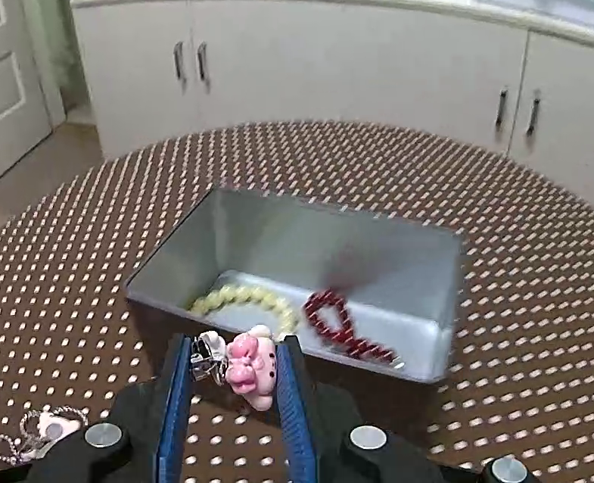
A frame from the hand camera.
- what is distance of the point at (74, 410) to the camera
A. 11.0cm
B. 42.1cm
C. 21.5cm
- C.
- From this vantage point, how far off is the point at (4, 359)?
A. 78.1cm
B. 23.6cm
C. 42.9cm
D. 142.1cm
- B.
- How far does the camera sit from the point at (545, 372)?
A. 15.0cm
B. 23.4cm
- B.
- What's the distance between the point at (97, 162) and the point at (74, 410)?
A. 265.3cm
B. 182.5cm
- B.
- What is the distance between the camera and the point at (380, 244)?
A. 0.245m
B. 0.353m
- A.
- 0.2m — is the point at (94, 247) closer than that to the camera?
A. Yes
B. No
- B.
